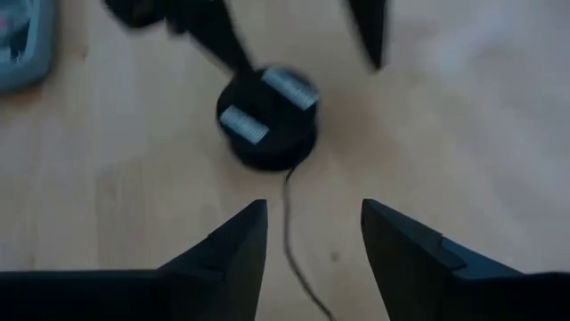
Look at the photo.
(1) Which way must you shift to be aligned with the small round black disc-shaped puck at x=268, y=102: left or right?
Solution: Left.
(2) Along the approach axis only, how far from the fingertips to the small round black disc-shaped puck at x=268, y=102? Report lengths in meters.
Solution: Around 0.082 meters.
